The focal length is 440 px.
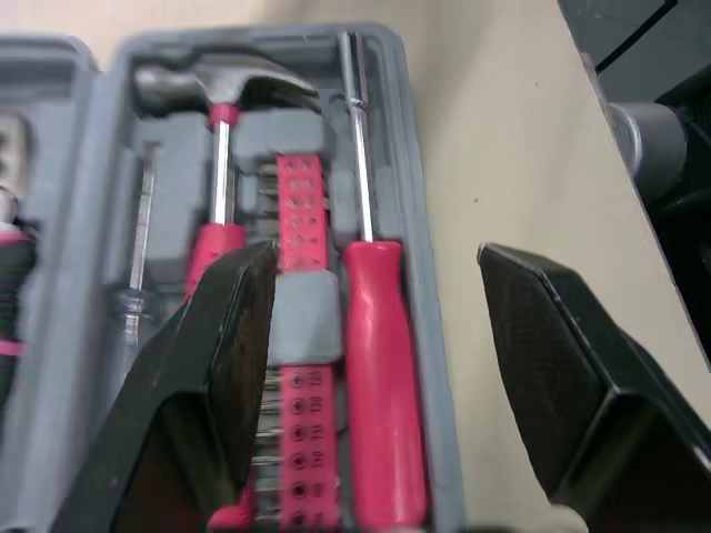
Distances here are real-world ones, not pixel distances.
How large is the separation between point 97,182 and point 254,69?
0.231 ft

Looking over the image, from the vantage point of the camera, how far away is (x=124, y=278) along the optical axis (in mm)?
139

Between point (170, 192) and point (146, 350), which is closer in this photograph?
point (146, 350)

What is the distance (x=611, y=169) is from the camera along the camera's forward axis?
16.1cm

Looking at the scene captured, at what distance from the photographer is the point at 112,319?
0.14m

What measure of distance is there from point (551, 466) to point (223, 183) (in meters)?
0.13

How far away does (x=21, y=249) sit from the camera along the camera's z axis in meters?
0.14

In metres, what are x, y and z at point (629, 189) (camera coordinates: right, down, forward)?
(0.100, -0.028, 0.157)

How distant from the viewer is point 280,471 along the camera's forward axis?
0.384 feet

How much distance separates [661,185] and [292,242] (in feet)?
0.86

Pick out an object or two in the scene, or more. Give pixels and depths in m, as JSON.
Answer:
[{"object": "pink screwdriver", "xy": [379, 376], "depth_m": 0.122}]

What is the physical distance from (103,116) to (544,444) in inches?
6.89

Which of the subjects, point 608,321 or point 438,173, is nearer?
point 608,321

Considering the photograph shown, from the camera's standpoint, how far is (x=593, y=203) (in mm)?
155

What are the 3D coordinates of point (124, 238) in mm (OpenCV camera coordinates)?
(-77, -10, 143)

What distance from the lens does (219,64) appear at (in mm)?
169

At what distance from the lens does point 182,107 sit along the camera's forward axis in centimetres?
16.6

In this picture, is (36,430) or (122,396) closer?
(122,396)
